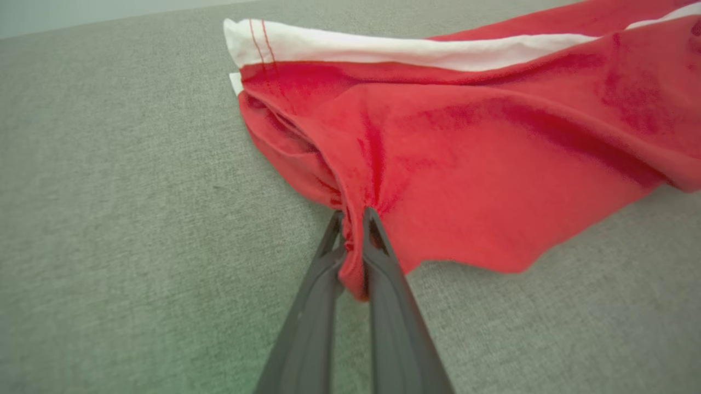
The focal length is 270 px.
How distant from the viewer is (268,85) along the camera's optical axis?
5.45 inches

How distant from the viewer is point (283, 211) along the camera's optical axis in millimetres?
113

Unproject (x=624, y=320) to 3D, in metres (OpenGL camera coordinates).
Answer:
(0.120, -0.058, -0.108)

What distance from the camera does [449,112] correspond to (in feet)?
0.425

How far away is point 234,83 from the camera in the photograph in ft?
0.487

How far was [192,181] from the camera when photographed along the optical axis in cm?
11.7

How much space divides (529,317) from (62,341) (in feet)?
0.560

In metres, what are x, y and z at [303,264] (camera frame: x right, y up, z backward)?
(-0.017, -0.029, -0.104)

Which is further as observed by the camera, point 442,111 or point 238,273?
point 442,111

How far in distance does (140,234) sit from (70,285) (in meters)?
0.029

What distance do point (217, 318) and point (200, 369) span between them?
1.6cm

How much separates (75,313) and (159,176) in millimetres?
58

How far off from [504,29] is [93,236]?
0.798 ft

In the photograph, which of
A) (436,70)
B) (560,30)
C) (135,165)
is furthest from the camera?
(560,30)

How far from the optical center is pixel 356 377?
8.9 centimetres

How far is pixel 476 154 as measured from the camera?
0.413 feet

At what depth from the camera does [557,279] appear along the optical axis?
112 millimetres

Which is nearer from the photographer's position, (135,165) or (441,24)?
(135,165)

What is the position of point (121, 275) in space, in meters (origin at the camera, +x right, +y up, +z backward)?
(-0.083, -0.032, -0.096)

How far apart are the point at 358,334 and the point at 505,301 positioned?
61mm

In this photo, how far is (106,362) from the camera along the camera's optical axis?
0.274ft

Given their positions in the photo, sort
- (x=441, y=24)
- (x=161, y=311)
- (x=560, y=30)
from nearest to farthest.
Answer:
(x=161, y=311) → (x=560, y=30) → (x=441, y=24)
